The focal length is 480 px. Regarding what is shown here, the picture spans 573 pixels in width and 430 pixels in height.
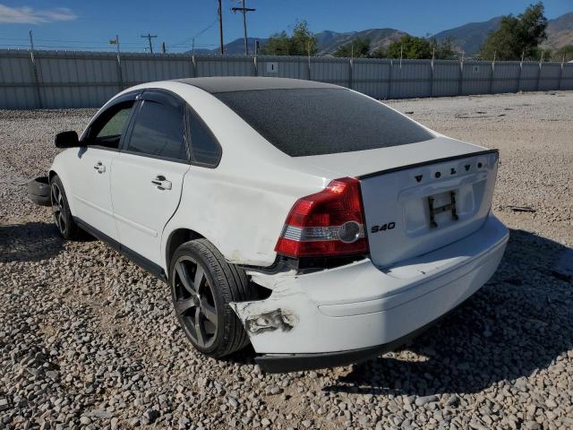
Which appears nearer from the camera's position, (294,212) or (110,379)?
(294,212)

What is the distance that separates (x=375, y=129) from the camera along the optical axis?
2.92 meters

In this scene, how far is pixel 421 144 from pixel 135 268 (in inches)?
103

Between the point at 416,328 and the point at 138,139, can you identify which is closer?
the point at 416,328

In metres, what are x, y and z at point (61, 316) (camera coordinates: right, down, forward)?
(-1.57, 0.71, 3.33)

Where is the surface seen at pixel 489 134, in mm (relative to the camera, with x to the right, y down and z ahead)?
(5273, -2084, 12383)

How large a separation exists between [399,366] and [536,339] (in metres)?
0.95

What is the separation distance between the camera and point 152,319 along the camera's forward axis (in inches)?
129

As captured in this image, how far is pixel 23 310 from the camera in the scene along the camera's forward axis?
11.2 ft

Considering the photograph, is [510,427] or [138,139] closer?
[510,427]

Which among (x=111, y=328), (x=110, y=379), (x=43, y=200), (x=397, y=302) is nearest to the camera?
(x=397, y=302)

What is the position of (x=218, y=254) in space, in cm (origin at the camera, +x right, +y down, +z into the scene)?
(-36, 21, 251)

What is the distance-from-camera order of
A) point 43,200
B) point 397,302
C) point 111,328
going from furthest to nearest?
point 43,200 > point 111,328 > point 397,302

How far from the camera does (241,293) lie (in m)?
2.40

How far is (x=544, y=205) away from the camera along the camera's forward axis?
5719mm

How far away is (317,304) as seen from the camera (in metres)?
2.10

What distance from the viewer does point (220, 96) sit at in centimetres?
291

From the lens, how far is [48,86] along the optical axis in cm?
2177

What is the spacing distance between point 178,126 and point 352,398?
1885 millimetres

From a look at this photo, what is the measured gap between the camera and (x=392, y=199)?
7.32 ft

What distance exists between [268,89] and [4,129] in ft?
50.2

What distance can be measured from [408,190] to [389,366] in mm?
1070

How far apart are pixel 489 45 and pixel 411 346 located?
6597 centimetres
